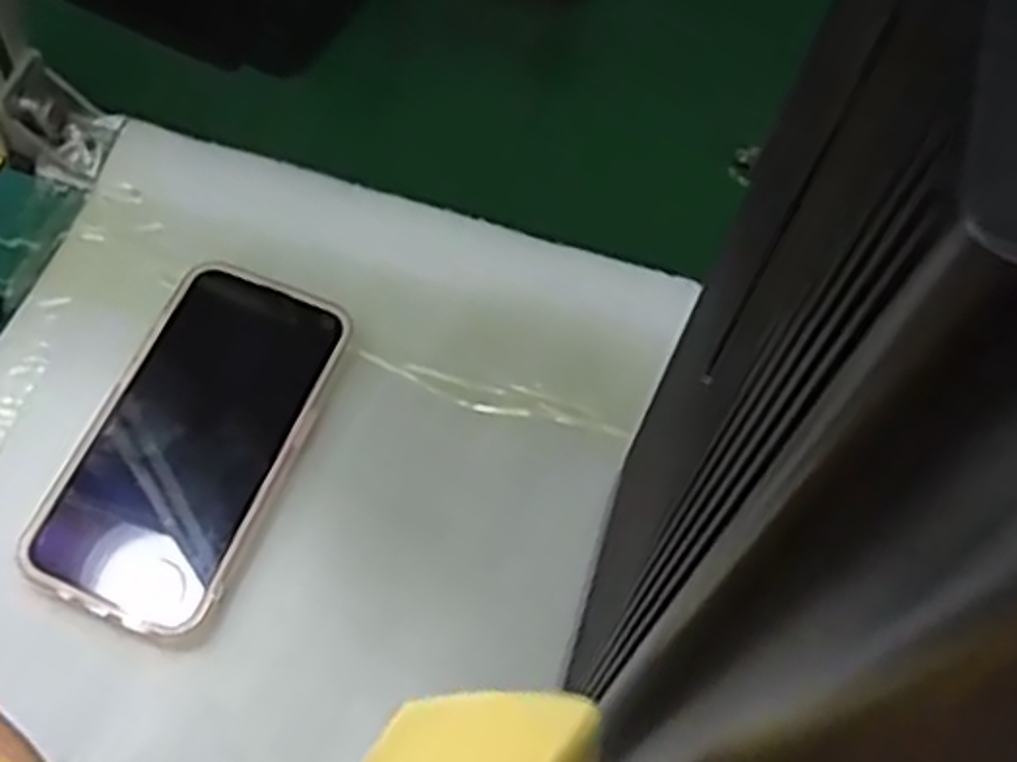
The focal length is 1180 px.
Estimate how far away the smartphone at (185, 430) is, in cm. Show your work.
Edge pixels: (271, 284), (94, 614)
Physical size parallel to the image plane ≈ 14.7 cm
Size in the image = √((271 − 94)² + (614 − 284)²) = 374 px
Depth = focal length × physical size / size in the image = 1180 × 14.7 / 374 = 46.4 cm
